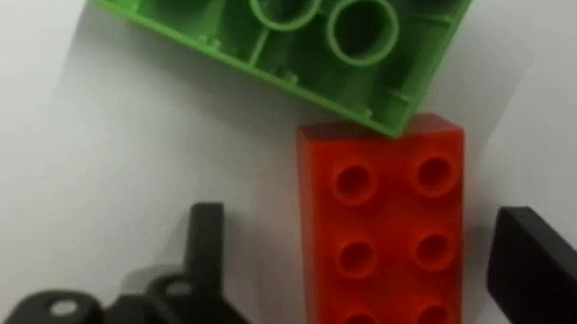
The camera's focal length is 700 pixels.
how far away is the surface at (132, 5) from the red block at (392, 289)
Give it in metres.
0.080

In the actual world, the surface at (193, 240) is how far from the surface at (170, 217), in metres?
0.025

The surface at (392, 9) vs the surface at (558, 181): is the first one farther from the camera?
no

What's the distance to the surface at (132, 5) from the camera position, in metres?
0.135

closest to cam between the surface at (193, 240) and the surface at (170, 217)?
surface at (193, 240)

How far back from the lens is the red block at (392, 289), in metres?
0.153

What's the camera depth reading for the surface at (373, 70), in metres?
0.145

